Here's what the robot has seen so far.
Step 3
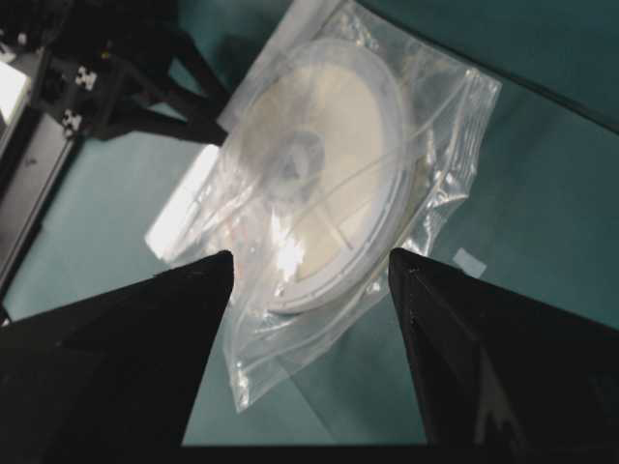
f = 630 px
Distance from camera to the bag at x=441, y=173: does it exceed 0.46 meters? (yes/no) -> No.
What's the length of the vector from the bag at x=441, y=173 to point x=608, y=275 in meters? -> 0.09
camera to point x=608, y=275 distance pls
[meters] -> 0.25
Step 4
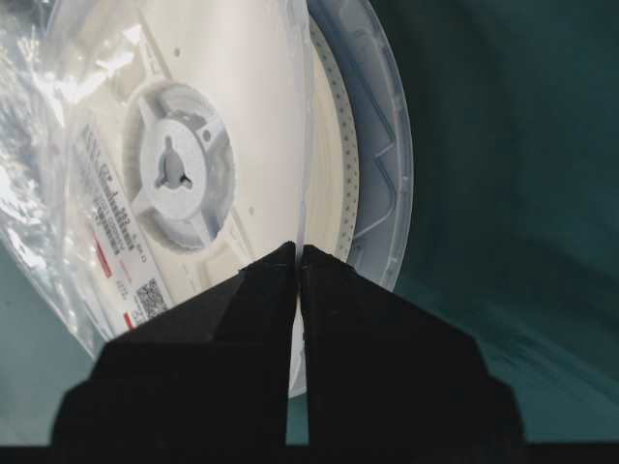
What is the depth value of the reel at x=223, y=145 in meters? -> 0.20
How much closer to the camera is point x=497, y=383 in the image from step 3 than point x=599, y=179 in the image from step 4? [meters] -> 0.06
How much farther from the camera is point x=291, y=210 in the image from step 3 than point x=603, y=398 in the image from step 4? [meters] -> 0.23
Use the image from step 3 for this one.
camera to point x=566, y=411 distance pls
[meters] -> 0.08
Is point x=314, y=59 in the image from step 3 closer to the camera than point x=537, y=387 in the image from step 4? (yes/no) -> No.
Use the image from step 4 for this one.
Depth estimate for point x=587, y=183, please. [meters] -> 0.14
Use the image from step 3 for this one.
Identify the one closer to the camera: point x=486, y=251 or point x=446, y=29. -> point x=486, y=251
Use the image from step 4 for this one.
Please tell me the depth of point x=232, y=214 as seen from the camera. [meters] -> 0.20
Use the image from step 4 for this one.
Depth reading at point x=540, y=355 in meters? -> 0.15
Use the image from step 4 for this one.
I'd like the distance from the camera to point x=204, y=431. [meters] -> 0.08
